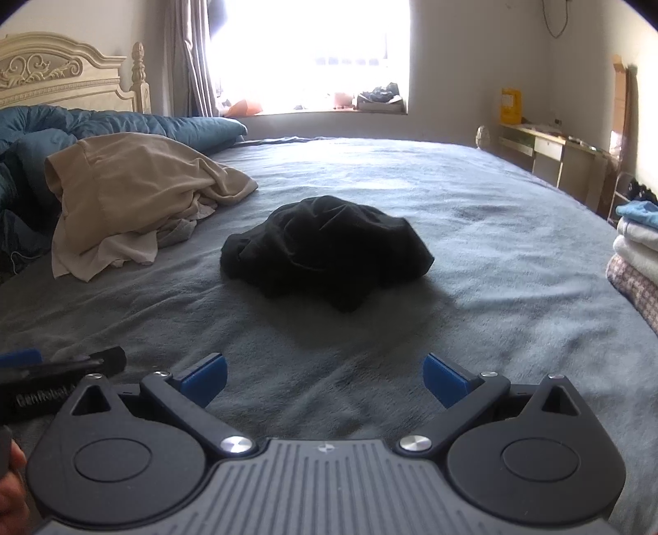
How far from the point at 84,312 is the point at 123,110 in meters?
1.64

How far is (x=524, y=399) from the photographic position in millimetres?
73

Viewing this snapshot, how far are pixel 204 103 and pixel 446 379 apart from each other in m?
2.29

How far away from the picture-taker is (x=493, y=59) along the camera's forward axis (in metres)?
1.55

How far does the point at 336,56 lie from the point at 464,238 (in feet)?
8.40

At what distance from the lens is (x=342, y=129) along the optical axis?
2074mm

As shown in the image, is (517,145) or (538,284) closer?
(538,284)

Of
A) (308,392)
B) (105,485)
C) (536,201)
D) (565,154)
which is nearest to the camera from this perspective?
(105,485)

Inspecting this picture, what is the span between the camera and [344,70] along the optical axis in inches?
87.57

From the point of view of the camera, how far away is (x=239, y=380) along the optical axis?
0.24 meters

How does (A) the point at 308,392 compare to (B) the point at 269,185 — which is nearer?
(A) the point at 308,392

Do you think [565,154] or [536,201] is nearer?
[536,201]

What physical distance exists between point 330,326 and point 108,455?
0.25 m

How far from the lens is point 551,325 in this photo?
0.27 metres

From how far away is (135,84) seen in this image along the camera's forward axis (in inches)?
51.70

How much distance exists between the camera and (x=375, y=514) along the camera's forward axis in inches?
1.53

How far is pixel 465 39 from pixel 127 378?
8.378 ft

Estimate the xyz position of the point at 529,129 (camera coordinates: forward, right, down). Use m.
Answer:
(1.458, 1.291, -0.980)

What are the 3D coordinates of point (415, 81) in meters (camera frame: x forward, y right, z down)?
(1.782, 0.637, -1.443)

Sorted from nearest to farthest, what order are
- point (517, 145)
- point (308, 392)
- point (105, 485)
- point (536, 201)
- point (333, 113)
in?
point (105, 485)
point (308, 392)
point (536, 201)
point (517, 145)
point (333, 113)

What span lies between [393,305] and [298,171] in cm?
62.5

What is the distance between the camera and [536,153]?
4.787 ft

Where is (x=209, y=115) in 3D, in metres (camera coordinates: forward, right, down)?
(1.845, -0.837, -1.203)
